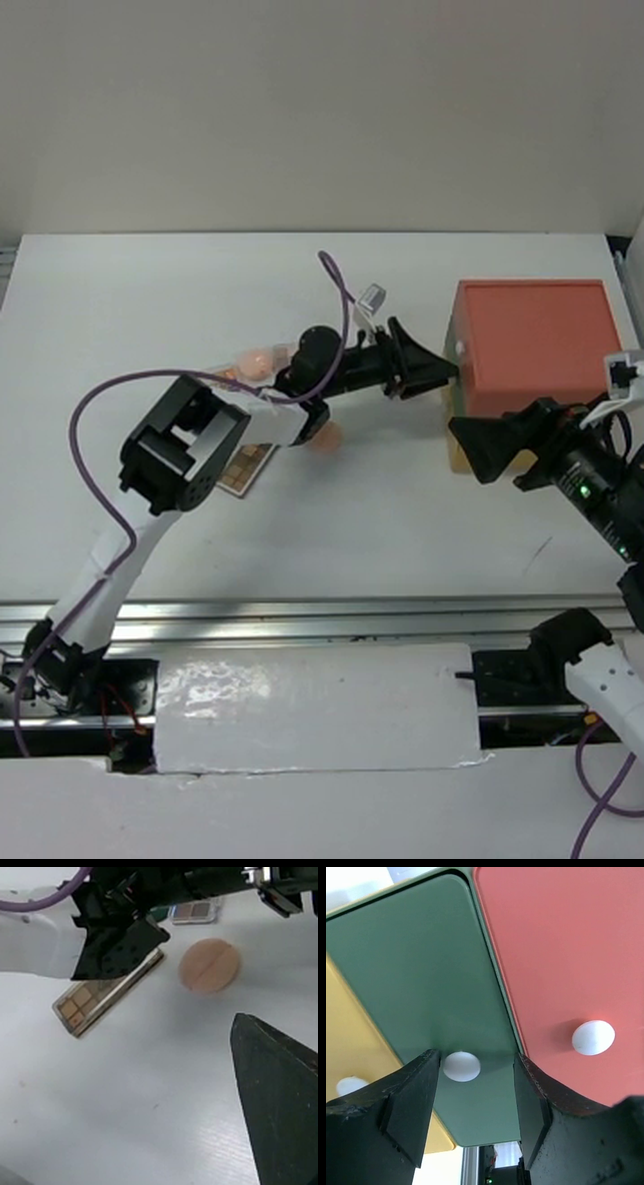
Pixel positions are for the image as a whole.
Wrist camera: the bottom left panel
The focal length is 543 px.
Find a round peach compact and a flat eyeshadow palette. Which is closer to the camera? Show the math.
Round peach compact: at (211, 965), depth ≈ 51.7 cm
Flat eyeshadow palette: at (97, 999), depth ≈ 57.6 cm
Depths: 51.7 < 57.6
Answer: round peach compact
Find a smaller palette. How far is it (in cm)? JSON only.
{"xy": [197, 913], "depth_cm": 56.1}
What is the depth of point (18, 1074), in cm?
59.4
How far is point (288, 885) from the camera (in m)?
0.339
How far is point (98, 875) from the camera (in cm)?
39.8
